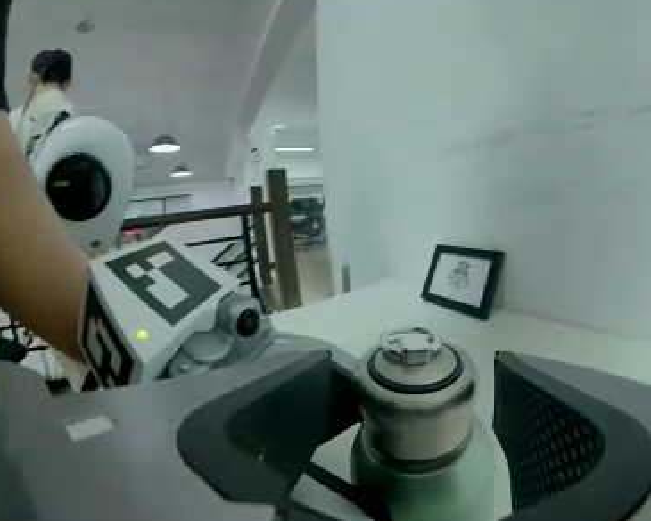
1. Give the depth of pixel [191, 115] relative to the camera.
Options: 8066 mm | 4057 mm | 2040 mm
4057 mm
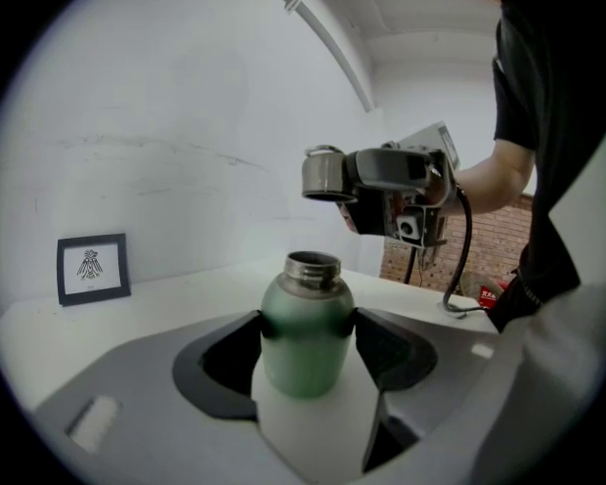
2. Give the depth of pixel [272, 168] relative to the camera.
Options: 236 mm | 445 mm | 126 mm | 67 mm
445 mm
